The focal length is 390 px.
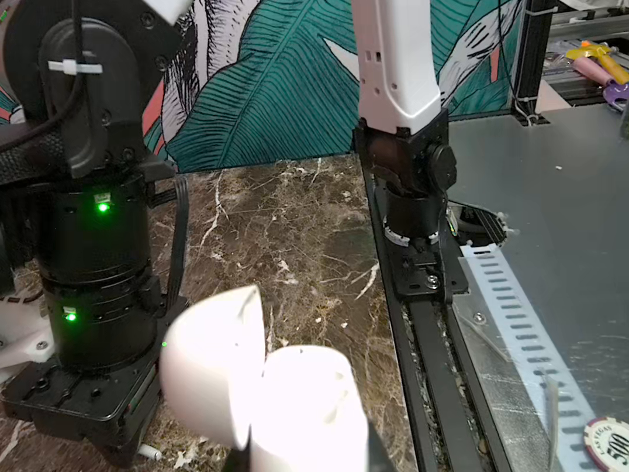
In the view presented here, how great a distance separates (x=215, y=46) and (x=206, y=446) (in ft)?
1.843

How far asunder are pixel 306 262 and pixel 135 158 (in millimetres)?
296

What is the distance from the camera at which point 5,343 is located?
0.828 feet

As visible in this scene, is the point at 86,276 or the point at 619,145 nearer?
the point at 86,276

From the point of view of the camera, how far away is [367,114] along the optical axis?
36.5 centimetres

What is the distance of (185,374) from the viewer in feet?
0.255

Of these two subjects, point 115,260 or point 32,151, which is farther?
point 115,260

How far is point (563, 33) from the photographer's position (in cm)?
93.8

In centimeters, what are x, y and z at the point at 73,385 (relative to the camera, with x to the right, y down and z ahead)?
(-13.3, 7.6, 21.8)

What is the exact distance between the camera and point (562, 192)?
0.504 m

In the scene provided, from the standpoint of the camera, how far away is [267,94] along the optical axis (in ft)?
2.249

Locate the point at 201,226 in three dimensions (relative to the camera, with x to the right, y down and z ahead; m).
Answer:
(-0.158, -0.014, 0.546)

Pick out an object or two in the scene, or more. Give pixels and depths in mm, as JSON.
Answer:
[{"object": "charging case", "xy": [305, 447], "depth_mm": 67}]

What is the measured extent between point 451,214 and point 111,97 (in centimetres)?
42.3

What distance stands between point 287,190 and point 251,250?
13.6cm

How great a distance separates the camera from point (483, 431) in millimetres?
301

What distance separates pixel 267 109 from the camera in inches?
27.56

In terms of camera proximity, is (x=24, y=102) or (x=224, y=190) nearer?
(x=24, y=102)
